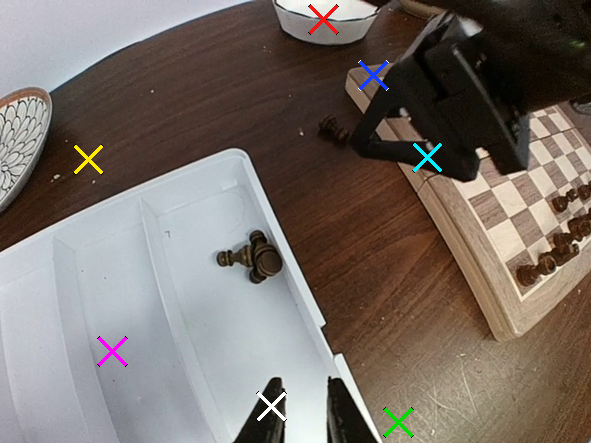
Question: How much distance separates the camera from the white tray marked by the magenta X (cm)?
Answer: 18.1

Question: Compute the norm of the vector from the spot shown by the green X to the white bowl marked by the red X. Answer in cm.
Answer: 38.8

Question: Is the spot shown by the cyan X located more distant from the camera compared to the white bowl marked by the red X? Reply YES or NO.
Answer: NO.

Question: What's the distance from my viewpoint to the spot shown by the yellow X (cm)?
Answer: 25.2

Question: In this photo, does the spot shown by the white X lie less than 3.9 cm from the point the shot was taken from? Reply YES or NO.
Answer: NO.

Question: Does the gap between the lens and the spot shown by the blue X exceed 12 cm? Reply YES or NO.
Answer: YES.

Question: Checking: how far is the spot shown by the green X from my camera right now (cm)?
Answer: 17.8

